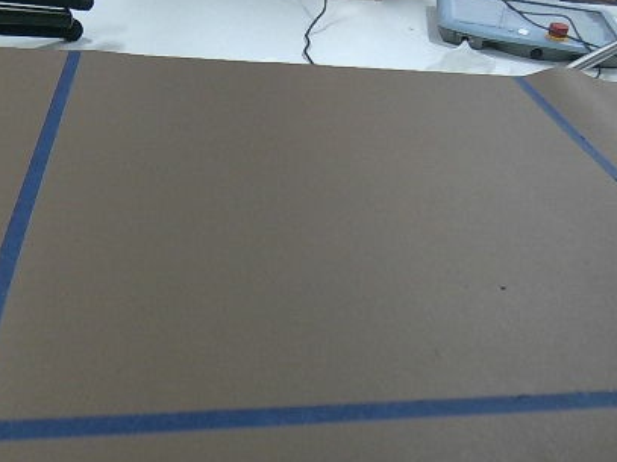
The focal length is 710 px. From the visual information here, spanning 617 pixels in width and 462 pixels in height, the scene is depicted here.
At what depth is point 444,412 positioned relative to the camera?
1.005 ft

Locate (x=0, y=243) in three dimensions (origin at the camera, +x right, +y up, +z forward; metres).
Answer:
(-0.162, -0.006, 0.375)

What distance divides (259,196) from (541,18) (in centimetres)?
84.9

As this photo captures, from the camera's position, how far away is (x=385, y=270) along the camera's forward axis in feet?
1.279

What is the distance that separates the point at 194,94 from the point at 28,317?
27.3 cm

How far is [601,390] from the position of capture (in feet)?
1.075

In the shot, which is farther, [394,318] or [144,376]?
[394,318]

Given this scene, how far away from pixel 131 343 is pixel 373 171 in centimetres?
22.4

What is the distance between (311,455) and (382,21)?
94.8cm

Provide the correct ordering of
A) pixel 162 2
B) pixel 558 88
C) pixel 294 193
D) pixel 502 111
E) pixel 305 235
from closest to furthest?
pixel 305 235 → pixel 294 193 → pixel 502 111 → pixel 558 88 → pixel 162 2

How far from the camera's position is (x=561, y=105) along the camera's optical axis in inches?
24.40

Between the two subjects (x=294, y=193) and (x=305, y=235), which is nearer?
(x=305, y=235)

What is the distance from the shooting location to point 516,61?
3.382ft

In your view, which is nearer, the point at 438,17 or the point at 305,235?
the point at 305,235

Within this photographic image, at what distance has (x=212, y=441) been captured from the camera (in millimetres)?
282

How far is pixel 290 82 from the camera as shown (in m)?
0.597

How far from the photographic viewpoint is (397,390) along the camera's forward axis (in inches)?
12.39

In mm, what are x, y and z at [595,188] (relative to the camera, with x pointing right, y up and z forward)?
(204, 30, 497)

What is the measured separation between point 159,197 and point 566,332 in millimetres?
244

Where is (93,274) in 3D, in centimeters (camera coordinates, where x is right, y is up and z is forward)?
(-10.9, -2.2, 36.1)

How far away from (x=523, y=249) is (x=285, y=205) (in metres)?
0.147

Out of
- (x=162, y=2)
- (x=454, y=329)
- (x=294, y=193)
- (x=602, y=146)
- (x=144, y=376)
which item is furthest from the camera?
(x=162, y=2)

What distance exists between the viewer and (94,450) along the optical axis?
0.272 meters
